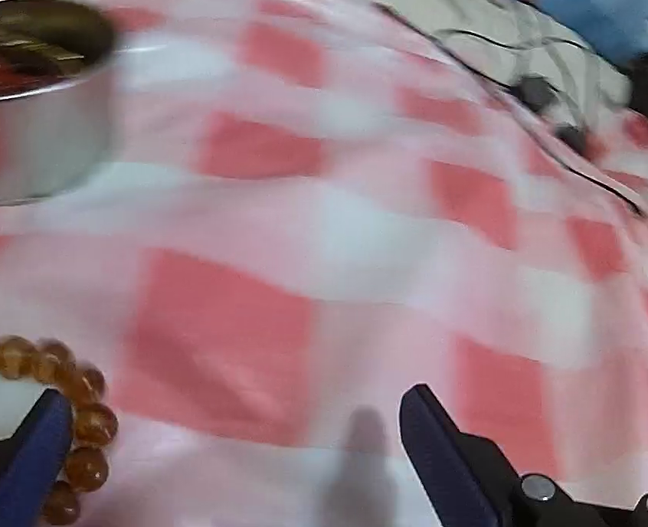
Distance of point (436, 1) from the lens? 57.8 centimetres
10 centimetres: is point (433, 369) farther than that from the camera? Yes
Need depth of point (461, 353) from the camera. 16.8 centimetres
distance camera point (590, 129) 56.3 centimetres
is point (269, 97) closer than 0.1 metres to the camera No
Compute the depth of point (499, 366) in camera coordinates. 17.4 centimetres
